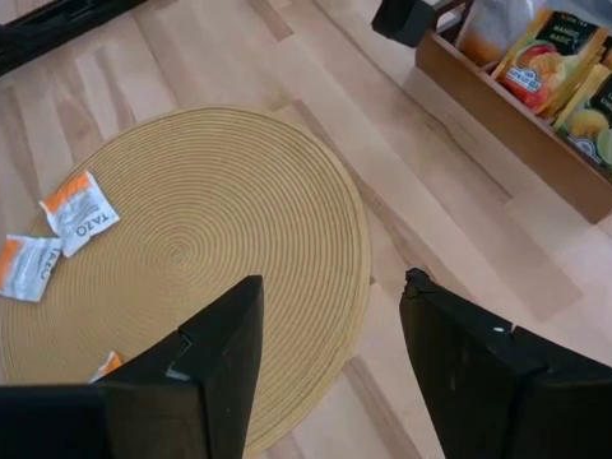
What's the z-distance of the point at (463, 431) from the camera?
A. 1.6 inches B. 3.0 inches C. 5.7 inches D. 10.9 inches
B
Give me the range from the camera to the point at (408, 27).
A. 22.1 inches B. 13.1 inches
B
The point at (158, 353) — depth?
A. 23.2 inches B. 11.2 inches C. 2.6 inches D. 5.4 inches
C
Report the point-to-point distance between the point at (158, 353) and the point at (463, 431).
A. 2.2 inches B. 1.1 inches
A
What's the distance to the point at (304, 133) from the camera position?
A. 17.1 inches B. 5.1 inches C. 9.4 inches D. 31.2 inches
A
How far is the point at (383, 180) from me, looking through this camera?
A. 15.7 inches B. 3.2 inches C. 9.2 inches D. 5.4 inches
A
